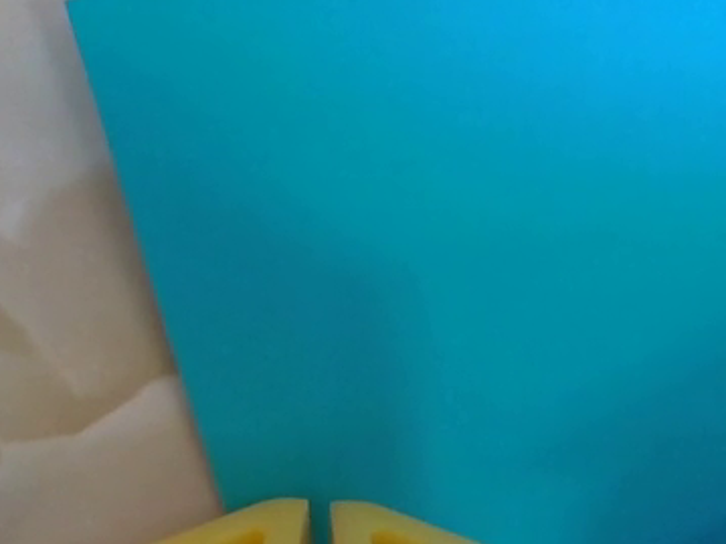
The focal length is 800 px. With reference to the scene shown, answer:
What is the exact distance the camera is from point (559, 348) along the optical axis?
0.105 metres

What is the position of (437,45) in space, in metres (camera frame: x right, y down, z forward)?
(0.008, -0.025, 0.087)

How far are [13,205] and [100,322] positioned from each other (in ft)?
0.047

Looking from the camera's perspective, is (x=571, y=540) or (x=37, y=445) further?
(x=571, y=540)

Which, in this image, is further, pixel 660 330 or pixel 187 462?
pixel 660 330

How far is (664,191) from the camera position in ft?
0.348

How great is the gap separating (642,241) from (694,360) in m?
0.022

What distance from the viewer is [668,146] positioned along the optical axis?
0.104 meters

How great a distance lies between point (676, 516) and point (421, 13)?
84 mm

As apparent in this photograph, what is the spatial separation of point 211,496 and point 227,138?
40 millimetres

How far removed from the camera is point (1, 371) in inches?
2.99

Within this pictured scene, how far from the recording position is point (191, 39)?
0.247 ft

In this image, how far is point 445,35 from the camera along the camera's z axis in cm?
8.7

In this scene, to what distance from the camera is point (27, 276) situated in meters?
0.075

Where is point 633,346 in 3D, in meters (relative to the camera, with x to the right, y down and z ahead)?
(0.037, 0.010, 0.110)

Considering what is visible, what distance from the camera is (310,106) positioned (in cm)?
8.2

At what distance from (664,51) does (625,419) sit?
1.95 inches

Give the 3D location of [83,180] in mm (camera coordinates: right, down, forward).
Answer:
(-27, -9, 75)

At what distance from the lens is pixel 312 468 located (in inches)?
3.66

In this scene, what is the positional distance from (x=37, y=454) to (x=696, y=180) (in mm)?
88

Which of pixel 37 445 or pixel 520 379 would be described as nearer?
pixel 37 445
